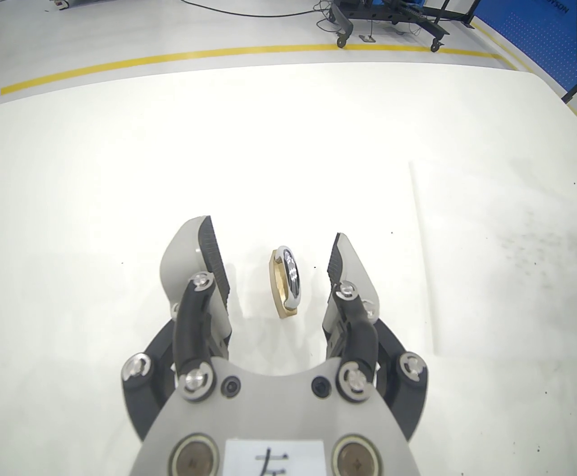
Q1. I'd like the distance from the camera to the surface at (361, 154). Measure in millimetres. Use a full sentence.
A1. The estimated depth of the surface at (361, 154) from the camera is 238 millimetres.

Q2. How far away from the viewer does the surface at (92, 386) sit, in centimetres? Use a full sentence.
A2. The distance from the camera to the surface at (92, 386) is 13.7 centimetres.

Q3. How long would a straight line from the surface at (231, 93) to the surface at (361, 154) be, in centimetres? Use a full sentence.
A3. The segment joining the surface at (231, 93) and the surface at (361, 154) has a length of 17.4 centimetres.

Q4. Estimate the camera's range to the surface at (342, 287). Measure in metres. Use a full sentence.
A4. The distance between the lens and the surface at (342, 287) is 0.093 metres.

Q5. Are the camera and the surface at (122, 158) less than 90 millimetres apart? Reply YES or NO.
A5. NO

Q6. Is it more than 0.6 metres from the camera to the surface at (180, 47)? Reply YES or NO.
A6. YES

